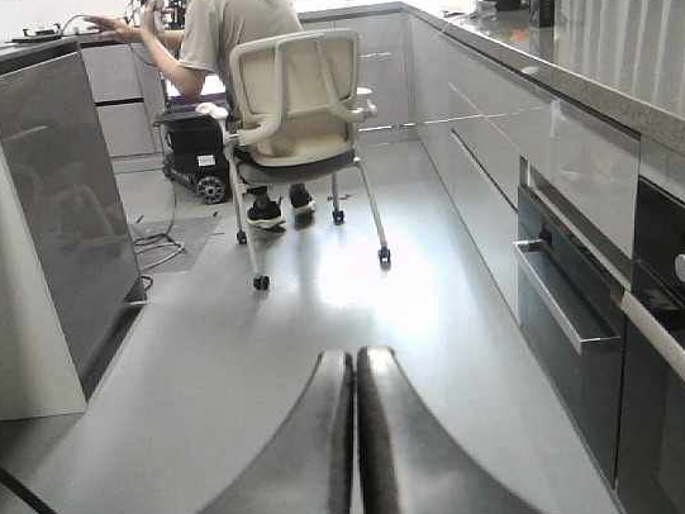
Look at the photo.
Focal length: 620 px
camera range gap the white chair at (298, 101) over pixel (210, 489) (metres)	0.48
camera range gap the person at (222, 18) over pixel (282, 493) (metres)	1.85
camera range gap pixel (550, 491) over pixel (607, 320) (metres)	0.24
